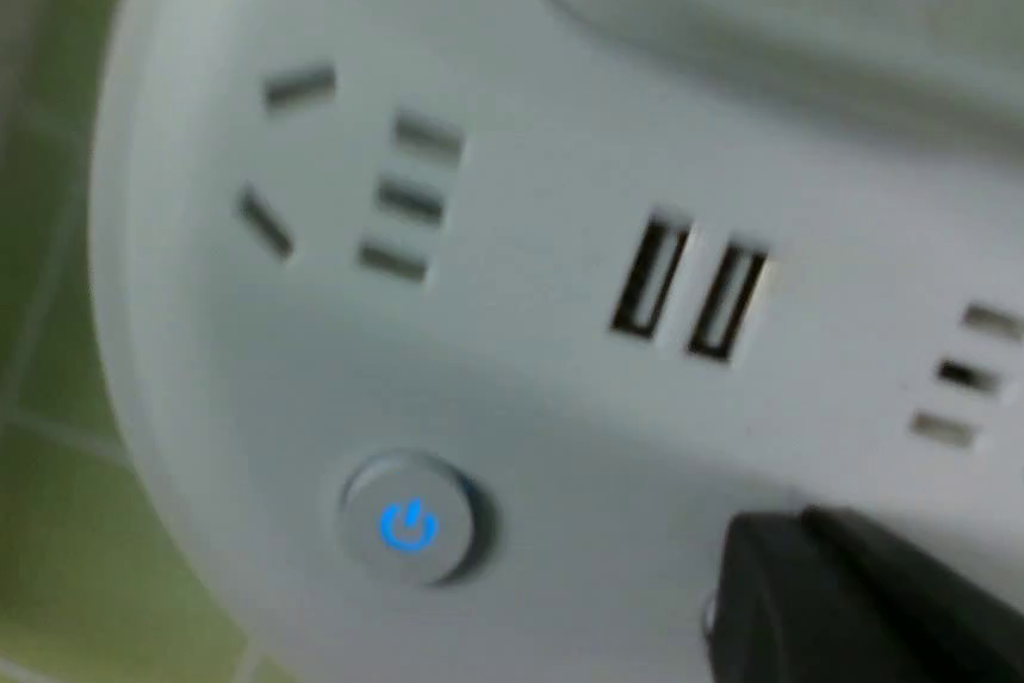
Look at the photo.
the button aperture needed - 1.4 cm
